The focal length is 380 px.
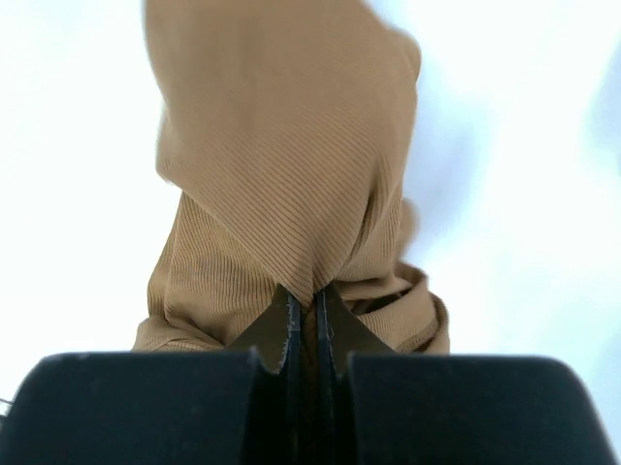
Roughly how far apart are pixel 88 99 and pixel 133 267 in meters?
0.098

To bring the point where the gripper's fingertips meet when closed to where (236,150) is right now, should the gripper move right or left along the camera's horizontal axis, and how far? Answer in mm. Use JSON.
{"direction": "left", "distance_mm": 27}

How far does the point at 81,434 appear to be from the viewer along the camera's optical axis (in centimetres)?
2.9

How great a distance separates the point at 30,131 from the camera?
20.7cm

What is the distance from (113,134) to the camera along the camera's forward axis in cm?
21.0

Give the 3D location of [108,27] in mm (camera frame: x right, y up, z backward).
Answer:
(-109, 111, -198)

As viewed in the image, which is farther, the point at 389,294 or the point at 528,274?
the point at 528,274

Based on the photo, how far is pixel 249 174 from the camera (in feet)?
0.437

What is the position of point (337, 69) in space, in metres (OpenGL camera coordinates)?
(0.009, 0.068, -0.154)

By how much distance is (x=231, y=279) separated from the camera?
141 mm

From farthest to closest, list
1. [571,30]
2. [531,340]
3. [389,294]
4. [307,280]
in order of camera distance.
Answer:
[531,340], [571,30], [389,294], [307,280]

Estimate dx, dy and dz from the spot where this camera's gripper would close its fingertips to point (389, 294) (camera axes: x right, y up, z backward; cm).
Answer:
(3.2, -0.4, -0.3)

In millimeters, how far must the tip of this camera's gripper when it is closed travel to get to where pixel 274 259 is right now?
33

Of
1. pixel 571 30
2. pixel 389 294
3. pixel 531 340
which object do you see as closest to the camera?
pixel 389 294

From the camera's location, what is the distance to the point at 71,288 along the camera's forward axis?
0.750 ft

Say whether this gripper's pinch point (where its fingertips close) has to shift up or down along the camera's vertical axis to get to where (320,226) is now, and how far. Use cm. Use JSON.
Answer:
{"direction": "up", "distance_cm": 2.3}

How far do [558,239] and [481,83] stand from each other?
0.111m

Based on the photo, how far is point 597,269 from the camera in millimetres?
249

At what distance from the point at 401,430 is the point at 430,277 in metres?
0.223

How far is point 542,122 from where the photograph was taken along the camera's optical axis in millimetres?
225

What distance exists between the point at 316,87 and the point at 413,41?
0.308 ft

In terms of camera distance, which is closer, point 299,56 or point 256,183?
point 256,183

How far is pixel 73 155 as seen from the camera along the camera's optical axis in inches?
8.32

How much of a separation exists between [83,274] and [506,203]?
0.262 metres

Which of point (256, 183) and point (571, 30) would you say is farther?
point (571, 30)

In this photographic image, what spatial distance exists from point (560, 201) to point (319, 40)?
0.591ft

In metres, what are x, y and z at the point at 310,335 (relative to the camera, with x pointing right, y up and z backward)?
(-0.001, -0.024, -0.090)
